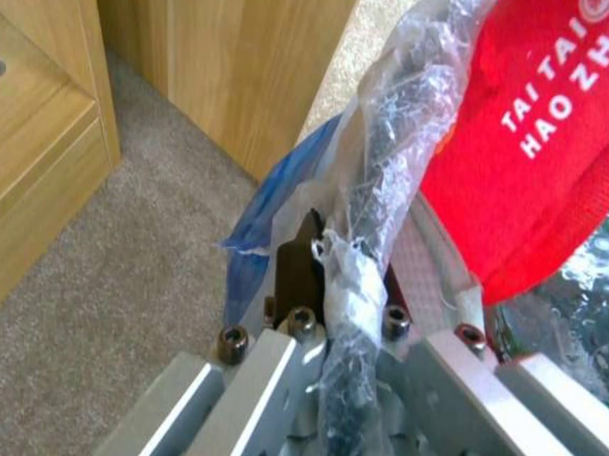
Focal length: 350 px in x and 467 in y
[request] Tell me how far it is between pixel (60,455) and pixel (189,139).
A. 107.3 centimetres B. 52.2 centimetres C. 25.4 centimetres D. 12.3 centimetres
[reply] C.
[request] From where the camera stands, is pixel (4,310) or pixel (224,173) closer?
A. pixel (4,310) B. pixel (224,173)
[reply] A.
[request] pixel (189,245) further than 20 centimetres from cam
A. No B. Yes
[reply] B.
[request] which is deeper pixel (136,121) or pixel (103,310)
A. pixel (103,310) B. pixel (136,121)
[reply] B.
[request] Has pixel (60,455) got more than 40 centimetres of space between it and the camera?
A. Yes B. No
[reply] B.
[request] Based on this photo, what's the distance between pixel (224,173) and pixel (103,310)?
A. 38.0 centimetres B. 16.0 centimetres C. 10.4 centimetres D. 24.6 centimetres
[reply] B.
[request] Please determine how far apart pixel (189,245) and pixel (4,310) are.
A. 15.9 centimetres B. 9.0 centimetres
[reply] A.
